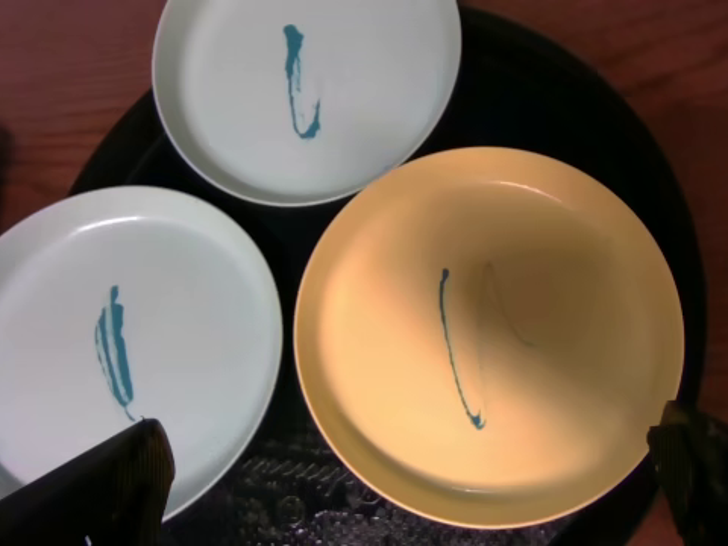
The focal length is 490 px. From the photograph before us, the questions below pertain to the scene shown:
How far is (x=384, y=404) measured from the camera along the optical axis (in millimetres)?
245

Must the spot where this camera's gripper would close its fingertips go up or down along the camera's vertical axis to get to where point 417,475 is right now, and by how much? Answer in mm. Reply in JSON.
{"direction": "down", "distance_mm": 62}

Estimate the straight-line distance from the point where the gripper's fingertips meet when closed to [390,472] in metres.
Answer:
0.149

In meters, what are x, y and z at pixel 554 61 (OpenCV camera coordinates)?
(0.110, -0.122, 0.274)

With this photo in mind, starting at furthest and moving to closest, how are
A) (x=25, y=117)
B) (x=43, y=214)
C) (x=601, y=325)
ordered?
1. (x=25, y=117)
2. (x=43, y=214)
3. (x=601, y=325)

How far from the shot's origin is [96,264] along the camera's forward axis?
0.959ft

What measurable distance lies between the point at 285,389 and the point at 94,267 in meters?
0.132

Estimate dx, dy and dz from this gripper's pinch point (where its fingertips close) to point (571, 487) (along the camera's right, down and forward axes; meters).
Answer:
(0.086, 0.061, 0.118)

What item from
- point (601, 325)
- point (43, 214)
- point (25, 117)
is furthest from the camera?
point (25, 117)

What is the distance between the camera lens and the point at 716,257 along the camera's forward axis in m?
0.237

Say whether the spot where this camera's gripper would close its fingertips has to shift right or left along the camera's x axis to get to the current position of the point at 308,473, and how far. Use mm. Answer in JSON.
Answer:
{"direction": "left", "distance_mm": 34}

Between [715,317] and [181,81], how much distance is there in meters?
0.323

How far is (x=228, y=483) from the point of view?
0.851 feet

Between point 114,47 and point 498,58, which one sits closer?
point 498,58

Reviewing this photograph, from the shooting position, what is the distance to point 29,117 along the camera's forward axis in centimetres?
36.5

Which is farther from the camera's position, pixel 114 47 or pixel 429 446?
pixel 114 47

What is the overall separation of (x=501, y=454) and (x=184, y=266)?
196 mm

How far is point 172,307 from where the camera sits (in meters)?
0.279

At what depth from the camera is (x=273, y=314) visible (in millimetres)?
261

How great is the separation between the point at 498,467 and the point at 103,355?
214mm

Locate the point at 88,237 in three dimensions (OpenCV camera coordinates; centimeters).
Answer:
(-15.9, -2.1, 29.6)

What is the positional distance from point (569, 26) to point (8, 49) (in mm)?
408

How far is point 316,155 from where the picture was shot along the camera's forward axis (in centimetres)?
29.2

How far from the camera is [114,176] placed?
12.78 inches

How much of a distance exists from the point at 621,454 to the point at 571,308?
7.0 centimetres

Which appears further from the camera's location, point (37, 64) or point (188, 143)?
point (37, 64)

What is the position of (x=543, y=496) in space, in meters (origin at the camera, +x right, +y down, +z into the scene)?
(0.081, 0.101, 0.215)
